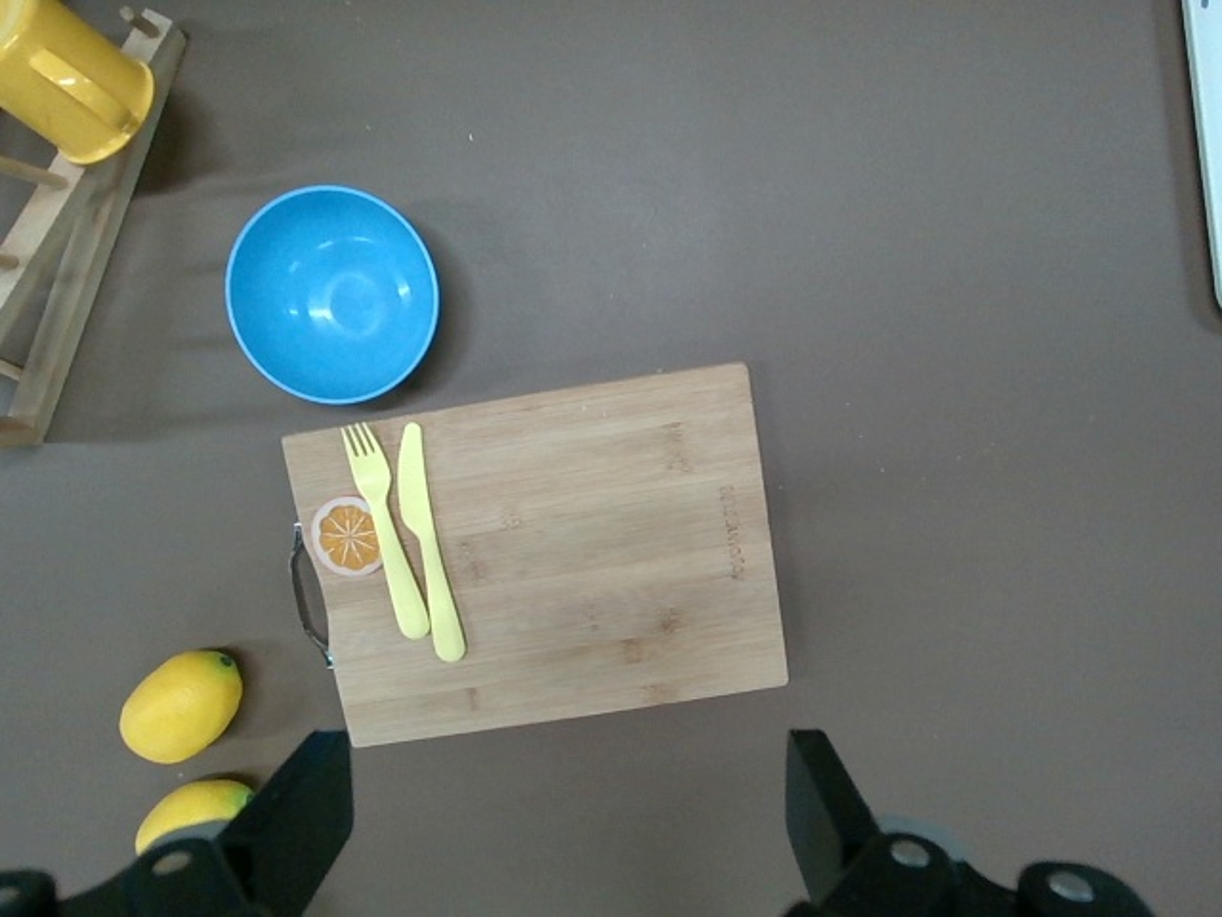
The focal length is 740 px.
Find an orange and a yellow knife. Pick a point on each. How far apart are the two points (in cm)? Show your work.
Orange: at (346, 543), depth ~ 52.1 cm
Yellow knife: at (413, 482), depth ~ 51.6 cm
Difference across the image ~ 6.5 cm
Depth difference = 52.1 - 51.6 = 0.5 cm
Distance = sqrt(difference across the image**2 + depth difference**2) = sqrt(6.5**2 + 0.5**2) = 6.5 cm
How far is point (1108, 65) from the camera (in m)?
0.498
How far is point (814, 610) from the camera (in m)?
0.546
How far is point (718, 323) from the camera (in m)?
0.519
